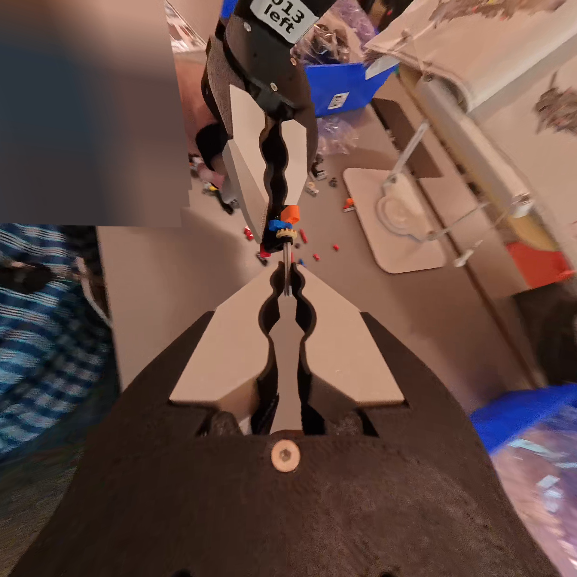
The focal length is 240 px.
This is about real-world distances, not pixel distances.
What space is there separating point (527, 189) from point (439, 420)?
0.341 m

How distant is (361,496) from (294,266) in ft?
0.317

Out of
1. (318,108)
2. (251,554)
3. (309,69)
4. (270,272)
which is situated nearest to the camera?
(251,554)

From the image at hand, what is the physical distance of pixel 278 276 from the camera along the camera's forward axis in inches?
4.70

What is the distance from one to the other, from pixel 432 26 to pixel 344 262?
31.5 centimetres

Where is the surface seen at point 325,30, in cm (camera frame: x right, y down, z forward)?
(6.1, -42.3, 39.7)

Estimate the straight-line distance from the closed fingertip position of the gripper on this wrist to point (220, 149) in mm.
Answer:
99

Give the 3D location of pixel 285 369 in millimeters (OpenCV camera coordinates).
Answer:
(-4, 97, 291)

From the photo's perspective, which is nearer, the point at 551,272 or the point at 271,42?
the point at 271,42

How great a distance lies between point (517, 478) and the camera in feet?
0.927

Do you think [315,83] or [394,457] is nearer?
[394,457]

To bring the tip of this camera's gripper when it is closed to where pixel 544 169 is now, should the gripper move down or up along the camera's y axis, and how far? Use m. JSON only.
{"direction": "up", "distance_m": 0.118}

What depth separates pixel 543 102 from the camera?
0.268 metres

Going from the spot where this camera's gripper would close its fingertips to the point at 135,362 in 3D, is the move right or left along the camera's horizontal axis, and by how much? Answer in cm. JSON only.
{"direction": "left", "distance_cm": 15.4}

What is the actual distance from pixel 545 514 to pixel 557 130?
43.6 cm

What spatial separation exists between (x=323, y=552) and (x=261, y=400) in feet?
0.128

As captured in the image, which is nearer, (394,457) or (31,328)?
(394,457)

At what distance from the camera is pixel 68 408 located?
30.6 centimetres

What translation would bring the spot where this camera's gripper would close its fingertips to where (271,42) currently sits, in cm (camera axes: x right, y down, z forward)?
(-1.3, -16.9, 2.8)

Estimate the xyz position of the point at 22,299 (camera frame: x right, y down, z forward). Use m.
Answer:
(-0.252, 0.011, 0.229)

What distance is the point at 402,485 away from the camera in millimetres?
45

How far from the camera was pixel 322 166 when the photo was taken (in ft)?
1.472

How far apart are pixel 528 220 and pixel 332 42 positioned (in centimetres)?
40.4

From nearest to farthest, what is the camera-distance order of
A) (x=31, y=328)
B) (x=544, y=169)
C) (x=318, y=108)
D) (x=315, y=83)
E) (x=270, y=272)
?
(x=270, y=272) < (x=31, y=328) < (x=544, y=169) < (x=315, y=83) < (x=318, y=108)

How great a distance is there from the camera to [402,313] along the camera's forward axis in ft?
1.260

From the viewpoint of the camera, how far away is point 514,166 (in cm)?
27.8

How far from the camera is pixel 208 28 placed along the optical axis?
0.490m
